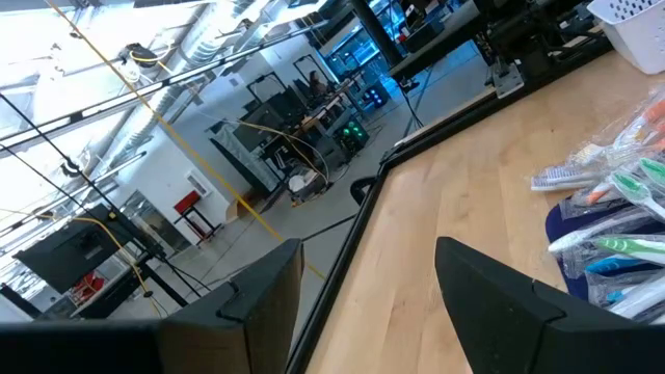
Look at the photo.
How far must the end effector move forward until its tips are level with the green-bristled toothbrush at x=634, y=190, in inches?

Approx. 5.9 inches

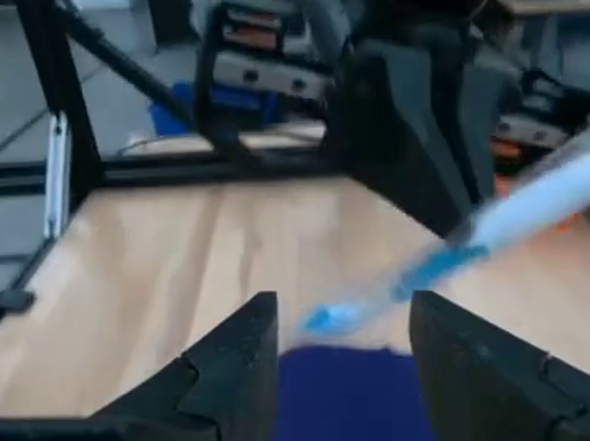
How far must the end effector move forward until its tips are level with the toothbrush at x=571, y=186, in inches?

Approx. 1.3 inches

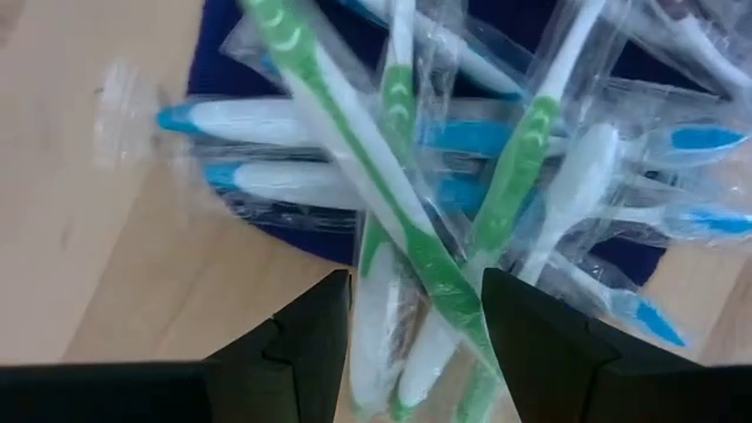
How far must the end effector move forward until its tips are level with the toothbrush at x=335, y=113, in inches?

Approx. 0.3 inches

